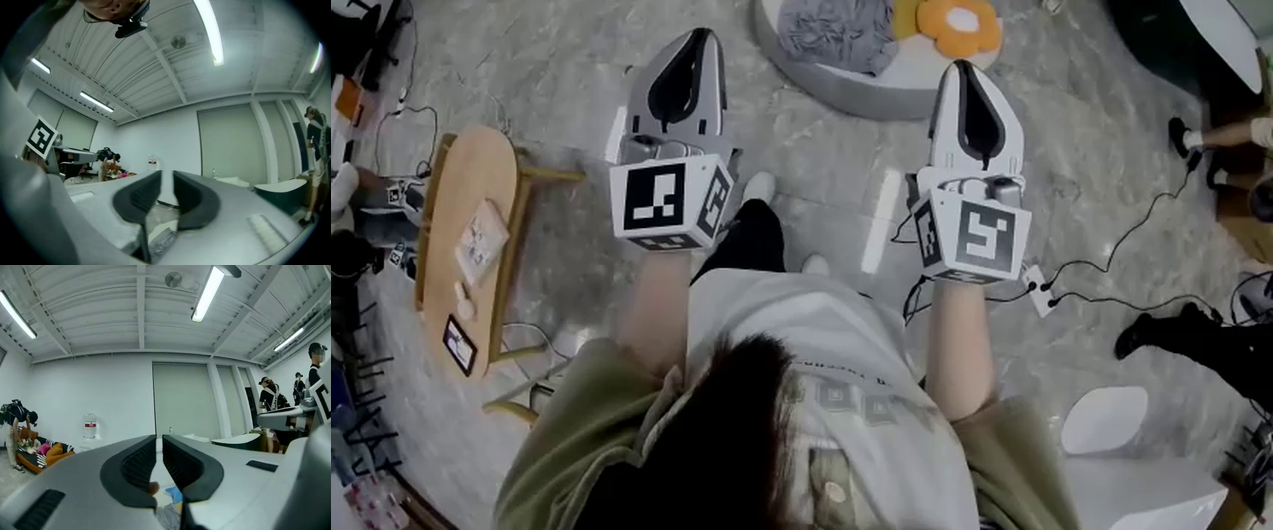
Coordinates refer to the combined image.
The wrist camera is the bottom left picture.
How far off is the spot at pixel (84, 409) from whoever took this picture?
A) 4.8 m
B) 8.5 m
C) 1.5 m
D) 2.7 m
C)
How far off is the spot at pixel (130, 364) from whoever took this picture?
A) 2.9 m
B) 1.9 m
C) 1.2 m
B)
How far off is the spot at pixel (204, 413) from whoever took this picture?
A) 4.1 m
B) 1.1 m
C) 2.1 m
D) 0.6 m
C)
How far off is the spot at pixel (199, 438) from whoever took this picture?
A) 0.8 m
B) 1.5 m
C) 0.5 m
B)
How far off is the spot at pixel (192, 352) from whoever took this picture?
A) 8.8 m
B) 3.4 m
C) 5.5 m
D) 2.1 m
D)
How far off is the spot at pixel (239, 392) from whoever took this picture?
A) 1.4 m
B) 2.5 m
B)
